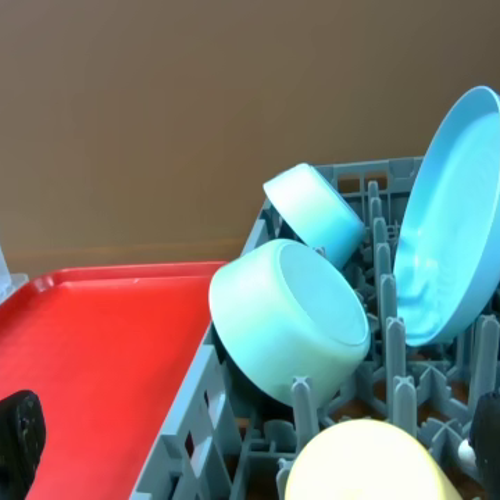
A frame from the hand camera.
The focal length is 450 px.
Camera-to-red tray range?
Close to 0.471m.

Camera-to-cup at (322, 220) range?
Close to 0.412m.

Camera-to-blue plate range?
Close to 0.342m.

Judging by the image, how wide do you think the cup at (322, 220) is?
Probably around 0.053m.

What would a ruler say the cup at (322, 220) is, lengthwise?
Somewhere around 0.103m.

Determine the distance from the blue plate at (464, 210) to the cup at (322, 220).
Roughly 0.121m.

